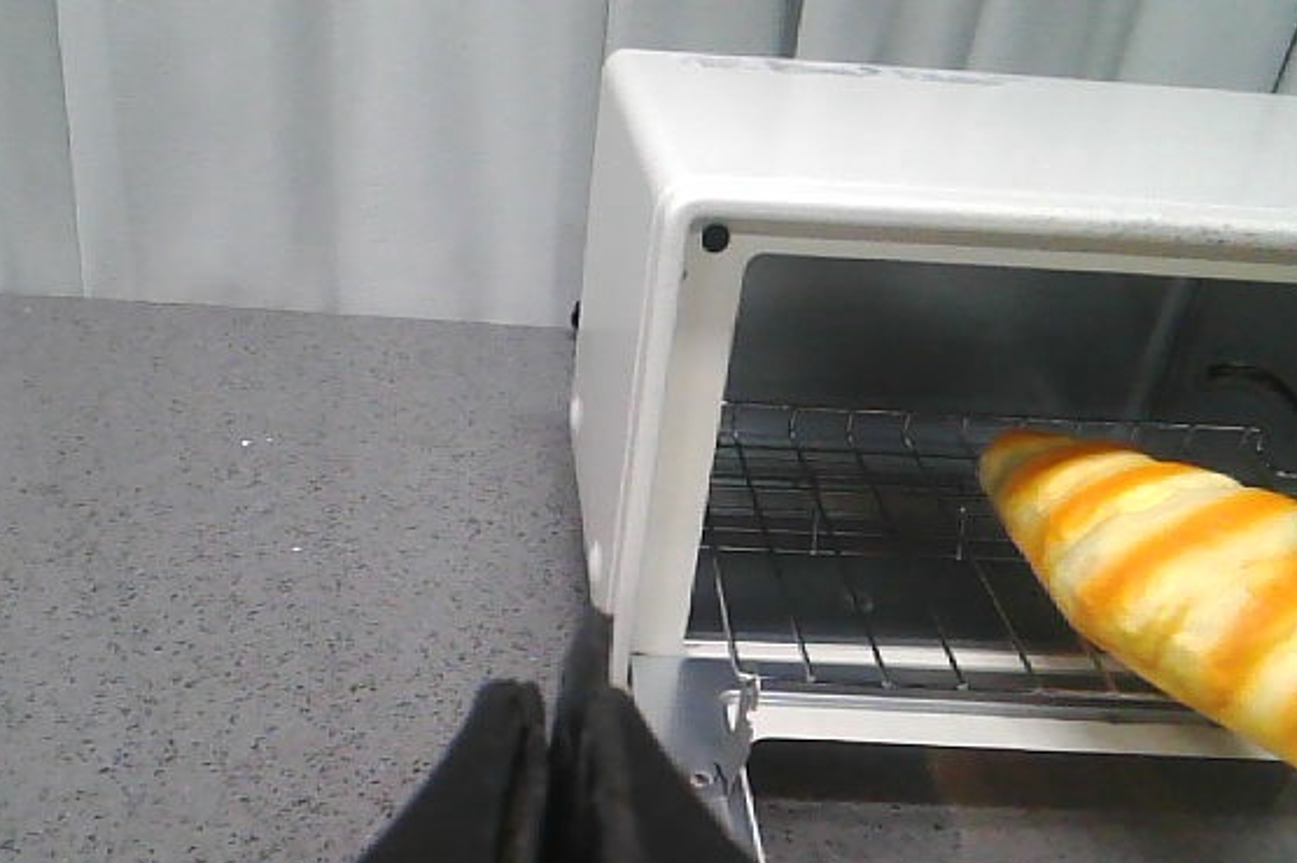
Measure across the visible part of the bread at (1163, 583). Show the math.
Real span ≈ 6.7 cm
Endpoints: (1119, 661), (1226, 476)
Apparent span = √((1226 − 1119)² + (661 − 476)²) = 214 px
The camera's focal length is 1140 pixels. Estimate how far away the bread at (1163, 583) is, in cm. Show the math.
Distance from the camera = focal length × real span ÷ apparent span = 1140 × 6.7 ÷ 214 = 35.7 cm
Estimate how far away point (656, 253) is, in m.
0.314
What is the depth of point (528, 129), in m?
0.685
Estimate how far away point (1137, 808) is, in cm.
40.2
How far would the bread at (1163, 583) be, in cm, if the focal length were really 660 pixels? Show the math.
Distance from the camera = focal length × real span ÷ apparent span = 660 × 6.7 ÷ 214 = 20.7 cm
